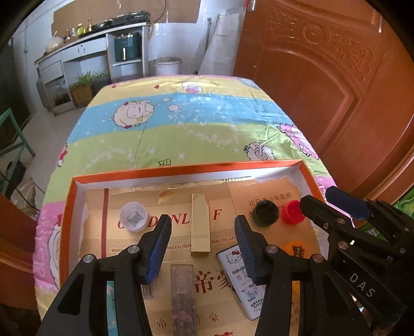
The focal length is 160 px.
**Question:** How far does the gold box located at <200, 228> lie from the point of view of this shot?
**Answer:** 14.8 centimeters

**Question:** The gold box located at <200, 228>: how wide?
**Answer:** 1.8 centimeters

